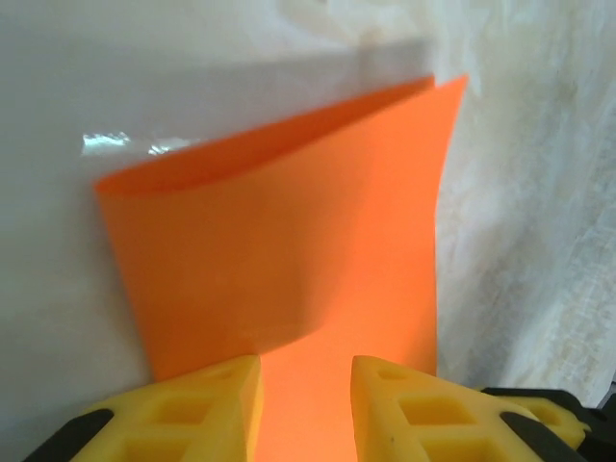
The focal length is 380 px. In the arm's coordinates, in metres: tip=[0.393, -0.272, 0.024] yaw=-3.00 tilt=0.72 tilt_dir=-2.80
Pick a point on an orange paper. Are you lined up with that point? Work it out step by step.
Orange paper: at (276, 241)
Where the gripper would land if lowered vertically: (287, 358)
Gap right in the picture ~ -0.003 m
Gap up in the picture ~ 0.034 m
Picture right, in the arm's axes = (cos(yaw), sin(yaw)) = (cos(-3.00), sin(-3.00)) = (-0.990, -0.141)
Picture up, in the arm's axes = (-sin(yaw), cos(yaw)) = (0.141, -0.990)
Move = gap right * picture right + gap up * picture up = -0.003 * (-0.990, -0.141) + 0.034 * (0.141, -0.990) = (0.008, -0.033) m
Goal = tip + move = (0.393, -0.272) + (0.008, -0.033) = (0.401, -0.305) m
Distance to move = sqrt(0.008**2 + (-0.033)**2) = 0.034 m
Lined up (within 0.02 m)? 0.034 >= 0.02, so no
